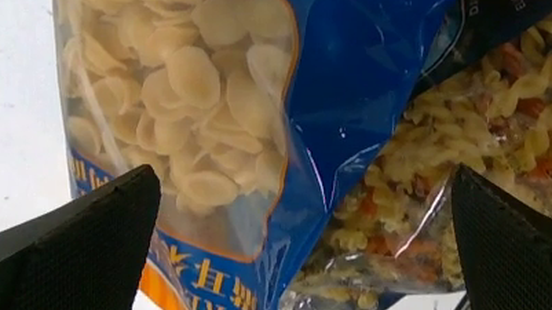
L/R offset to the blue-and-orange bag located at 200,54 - left by 3.4 cm
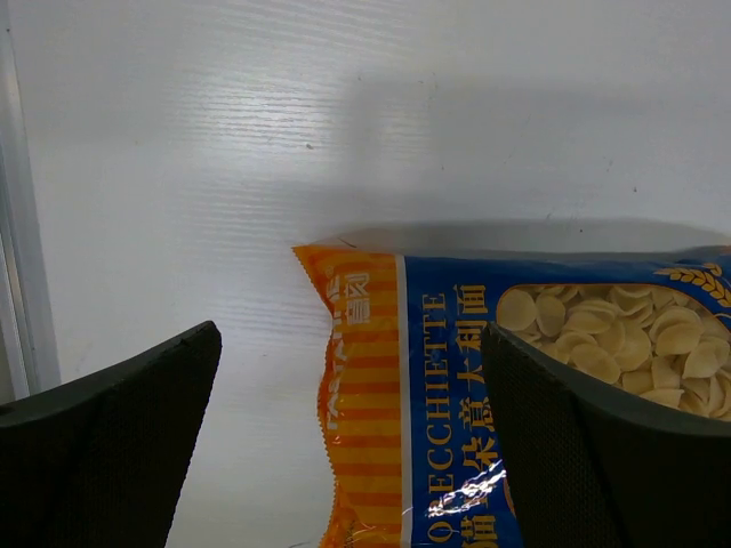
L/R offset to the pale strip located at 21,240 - left by 19.2 cm
